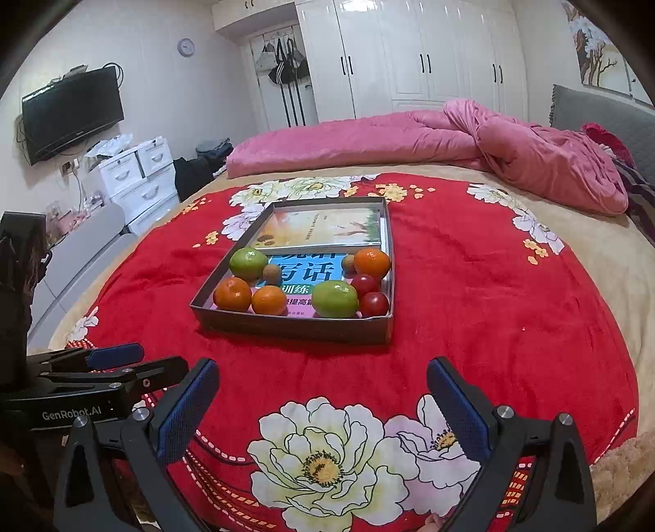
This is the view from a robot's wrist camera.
Q1. How far off is point (474,403) from point (470,461) in centimetres? Round it.
A1. 12 centimetres

Q2. Judge whether point (422,333) lies more than 60 centimetres away from the camera. Write 1 for yes and 0 for no.
A2. 0

Q3. I want to know how far point (316,402) is from the camera. Give it in centimetres. Round it.
A3. 20 centimetres

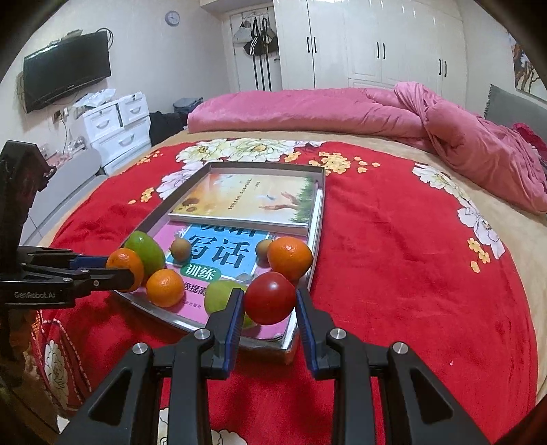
Q4. How far off is point (266,277) from point (158,192) in centimetres? Round it.
A4. 34 centimetres

Q5. Judge whether point (216,107) lies more than 30 centimetres away from the camera. Write 1 for yes and 0 for no.
A5. 1

Q6. I want to know how far point (266,277) is from the camera. Give it in centimetres. Round it.
A6. 12 centimetres

